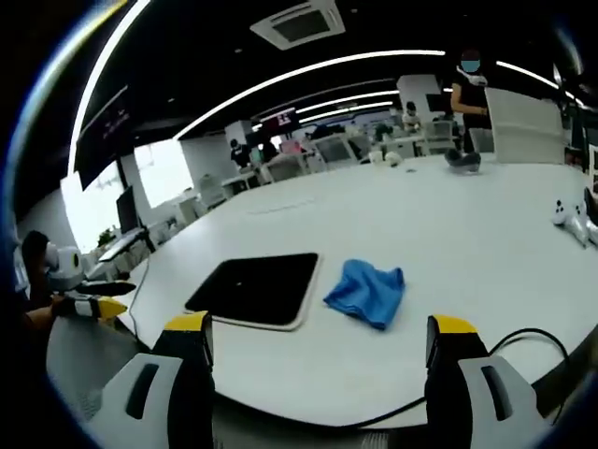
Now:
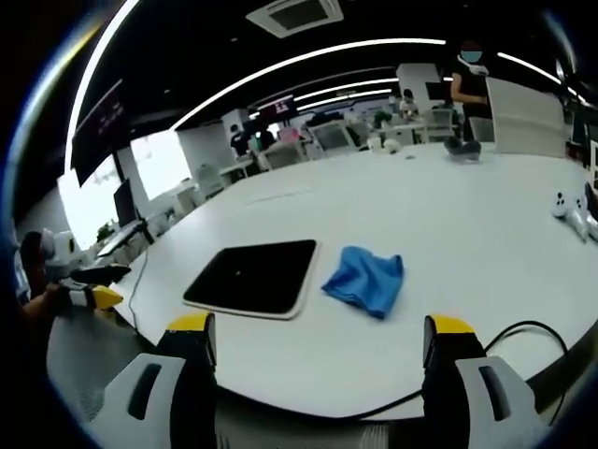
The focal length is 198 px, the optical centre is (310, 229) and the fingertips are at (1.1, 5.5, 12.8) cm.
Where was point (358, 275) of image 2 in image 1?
[360, 288]
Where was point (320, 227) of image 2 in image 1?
[322, 239]
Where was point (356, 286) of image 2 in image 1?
[357, 298]
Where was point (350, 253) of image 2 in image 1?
[352, 266]
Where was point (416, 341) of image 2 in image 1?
[417, 351]
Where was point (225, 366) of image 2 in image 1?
[226, 374]
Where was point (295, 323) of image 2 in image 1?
[297, 334]
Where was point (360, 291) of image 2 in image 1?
[361, 303]
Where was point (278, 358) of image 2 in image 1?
[280, 368]
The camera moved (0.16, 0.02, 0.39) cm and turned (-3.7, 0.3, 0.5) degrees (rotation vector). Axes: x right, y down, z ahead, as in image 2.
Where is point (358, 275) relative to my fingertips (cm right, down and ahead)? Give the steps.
Match in image 1: (360, 288)
Lens distortion: small
With the camera's turn undone = (360, 288) rotated by (3.7, -0.3, -0.5) degrees = (359, 274)
Shift in x = 359 - 358 = 1 px, too small to triangulate
Depth ~ 21.5 cm
Right of the camera ~ 5.4 cm
Down from the camera ~ 5.2 cm
From the fingertips = (right, down, depth) - fingertips = (5.4, 5.2, 21.5) - (1.1, 5.5, 12.8) = (4.3, -0.3, 8.7) cm
Would closing now pinch that exact spot? no
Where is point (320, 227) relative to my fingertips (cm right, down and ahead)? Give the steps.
Match in image 1: (322, 239)
Lens distortion: small
With the camera's turn undone = (322, 239) rotated by (3.7, -0.3, -0.5) degrees = (321, 226)
Shift in x = 321 - 320 = 1 px, too small to triangulate
Depth ~ 37.5 cm
Right of the camera = (x - centre x) * depth / focal length = (320 - 310) * 37.5 / 198 = 1.9 cm
Down from the camera = (y - centre y) * depth / focal length = (227 - 229) * 37.5 / 198 = -0.4 cm
From the fingertips = (right, down, depth) - fingertips = (1.9, -0.4, 37.5) - (1.1, 5.5, 12.8) = (0.8, -5.9, 24.7) cm
Would closing now pinch that exact spot? no
